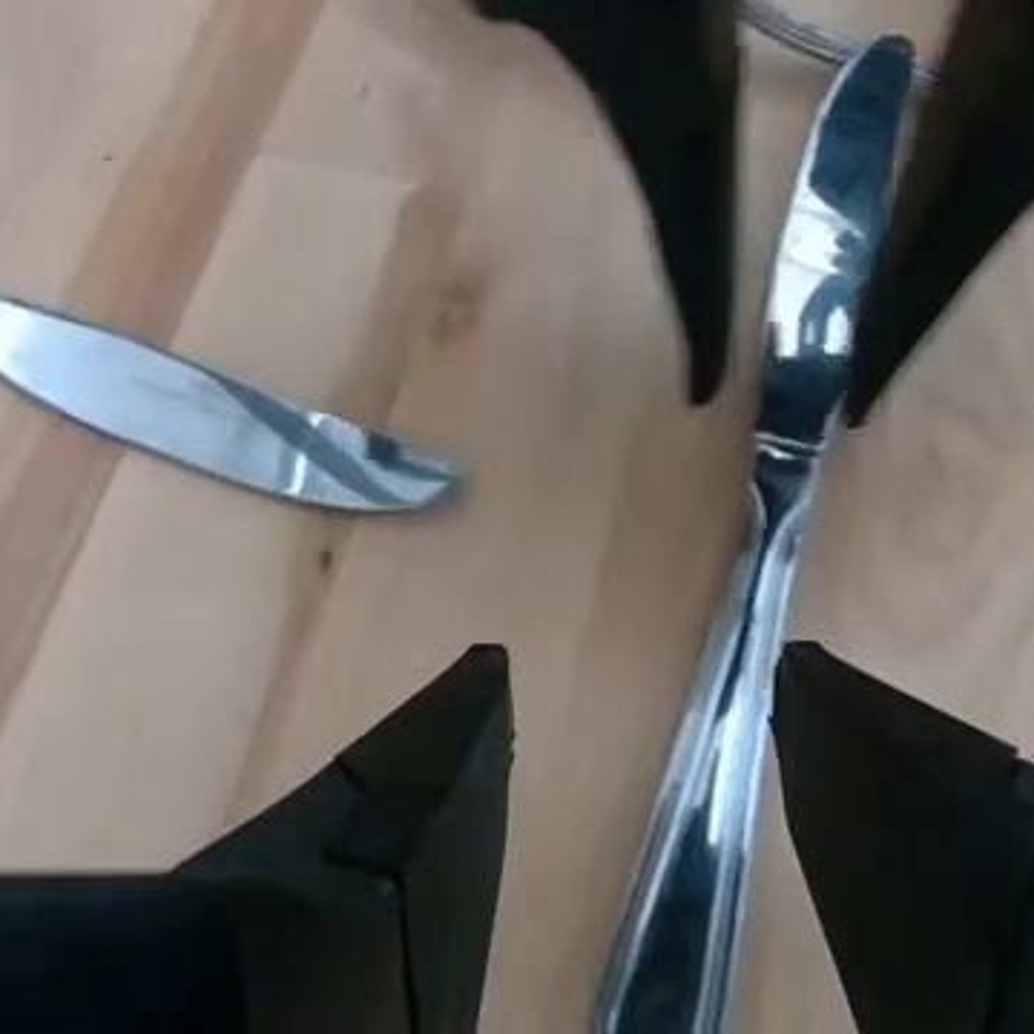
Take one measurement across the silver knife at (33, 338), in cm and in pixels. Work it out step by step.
Real size ≈ 1.7 cm
Opposite edges: (15, 386), (44, 311)
Apparent size = sqrt((44 - 15)^2 + (386 - 311)^2) = 80 px
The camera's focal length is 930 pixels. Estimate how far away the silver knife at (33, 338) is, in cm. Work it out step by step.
Distance from the camera = focal length * real size / apparent size = 930 * 1.7 / 80 = 19.8 cm
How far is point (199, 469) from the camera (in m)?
0.178
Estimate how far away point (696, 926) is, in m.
0.145
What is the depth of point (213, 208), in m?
0.201
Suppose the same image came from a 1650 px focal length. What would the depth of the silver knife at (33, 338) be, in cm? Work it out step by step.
Distance from the camera = focal length * real size / apparent size = 1650 * 1.7 / 80 = 35.1 cm
